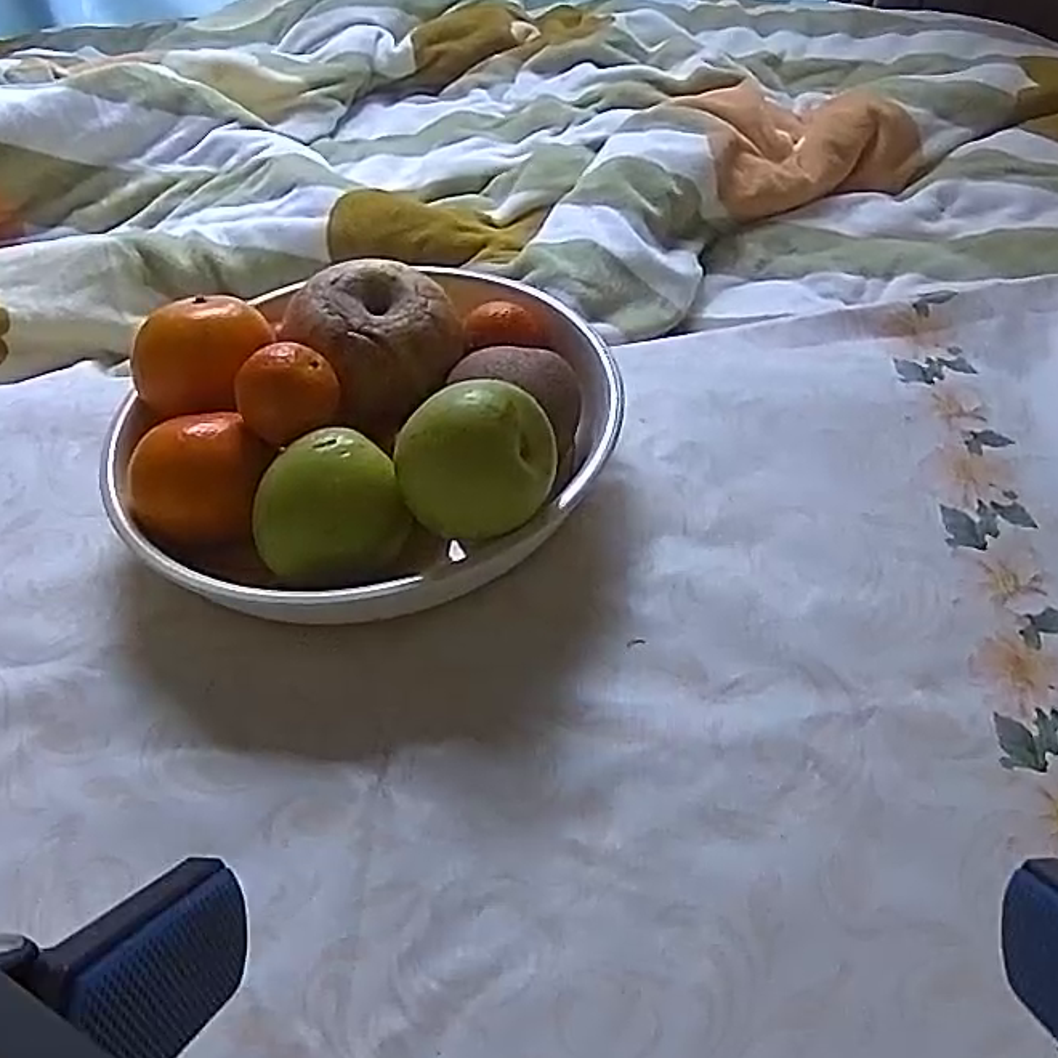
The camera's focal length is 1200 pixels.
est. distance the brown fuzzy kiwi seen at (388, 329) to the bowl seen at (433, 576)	103 mm
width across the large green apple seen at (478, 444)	50 mm
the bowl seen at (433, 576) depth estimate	365 mm
